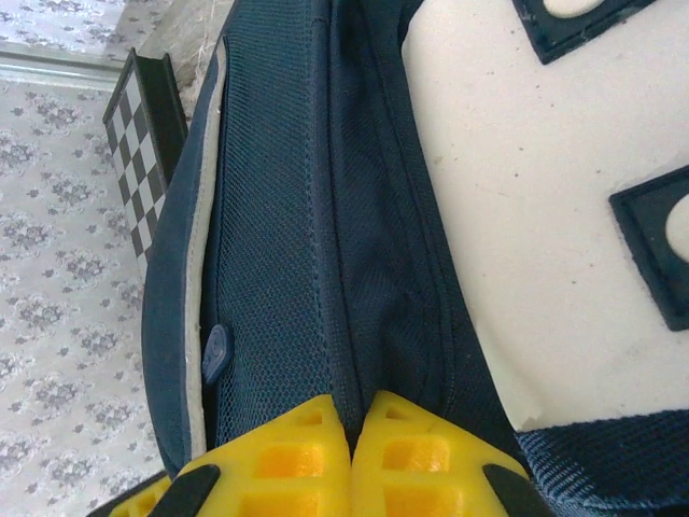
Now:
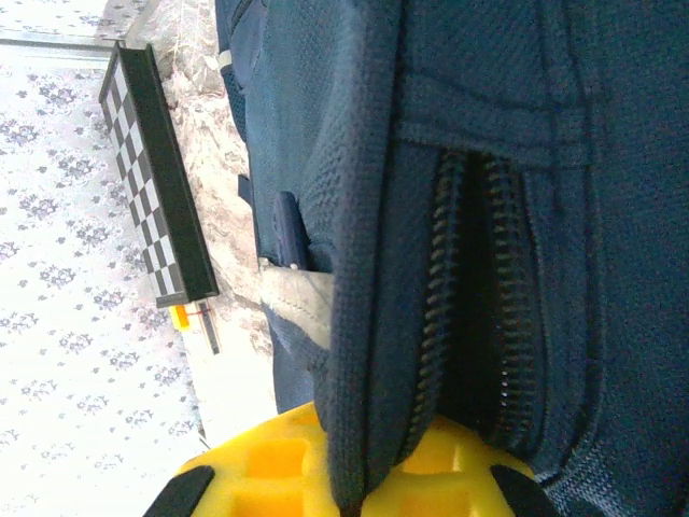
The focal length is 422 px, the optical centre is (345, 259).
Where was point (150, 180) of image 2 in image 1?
[162, 197]
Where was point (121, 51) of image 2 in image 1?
[137, 58]
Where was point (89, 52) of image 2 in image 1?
[96, 71]
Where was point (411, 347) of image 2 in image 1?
moved
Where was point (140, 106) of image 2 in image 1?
[155, 115]
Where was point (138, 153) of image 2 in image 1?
[148, 169]
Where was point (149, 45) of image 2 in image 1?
[167, 55]
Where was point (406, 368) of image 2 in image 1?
moved
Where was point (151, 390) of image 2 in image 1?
[143, 452]
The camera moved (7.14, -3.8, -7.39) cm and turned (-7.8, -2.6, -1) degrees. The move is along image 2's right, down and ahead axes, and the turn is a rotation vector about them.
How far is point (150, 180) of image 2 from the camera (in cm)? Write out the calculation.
Match in image 1: (162, 197)
Lens distortion: small
Without the rotation = (162, 197) rotated by (7.8, 2.6, 1) degrees = (181, 135)
Parallax in y = 135 - 180 = -45 px
Pixels from centre = 135 - 259 = -124 px
Depth = (focal length * move down - pixels from centre * move ahead) / parallax = (422 * (-3.8) - (-124) * (-7.39)) / (-45) = (-1603.6 - 916.36) / (-45) = -2519.96 / (-45) = 56.0 cm
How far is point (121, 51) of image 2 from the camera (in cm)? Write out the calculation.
Match in image 1: (137, 58)
Lens distortion: small
Without the rotation = (137, 58) rotated by (7.8, 2.6, 1) degrees = (149, -16)
Parallax in y = -16 - 51 = -67 px
Pixels from centre = -16 - 259 = -275 px
Depth = (focal length * move down - pixels from centre * move ahead) / parallax = (422 * (-3.8) - (-275) * (-7.39)) / (-67) = (-1603.6 - 2032.25) / (-67) = -3635.85 / (-67) = 54.3 cm
